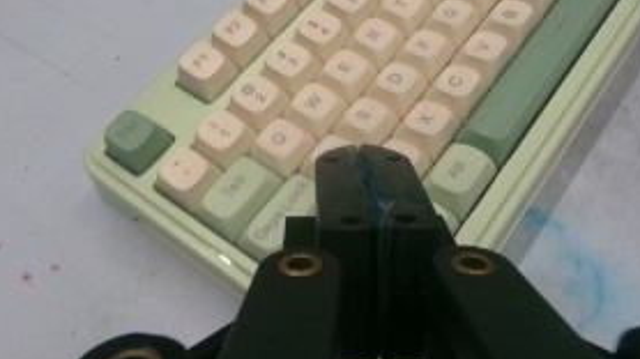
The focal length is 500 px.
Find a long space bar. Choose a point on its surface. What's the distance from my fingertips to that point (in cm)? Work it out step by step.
Where the fingertips would meet: pixel (354, 199), depth ≈ 10.8 cm
Long space bar: pixel (505, 111), depth ≈ 16.6 cm
Ahead = object depth − fingertip depth = 16.6 − 10.8 = 5.8 cm
Right of the fingertips ≈ 5.3 cm
Down from the fingertips ≈ -3.2 cm
Straight-line distance = √(ahead² + right² + down²) = √(5.8² + 5.3² + (-3.2)²) = 8.5 cm
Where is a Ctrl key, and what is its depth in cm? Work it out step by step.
Location: (136, 139)
Opposite edges: (114, 160), (151, 123)
Apparent size = √((151 − 114)² + (160 − 123)²) = 52 px
True size ≈ 1.9 cm
Distance from the camera = focal length × true size ÷ apparent size = 500 × 1.9 ÷ 52 = 18.3 cm
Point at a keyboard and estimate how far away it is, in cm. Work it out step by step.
Location: (431, 51)
Opposite edges: (89, 152), (624, 57)
Apparent size = √((624 − 89)² + (152 − 57)²) = 543 px
True size ≈ 20.2 cm
Distance from the camera = focal length × true size ÷ apparent size = 500 × 20.2 ÷ 543 = 18.6 cm
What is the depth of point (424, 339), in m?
0.088
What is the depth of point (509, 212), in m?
0.158
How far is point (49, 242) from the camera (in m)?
0.205
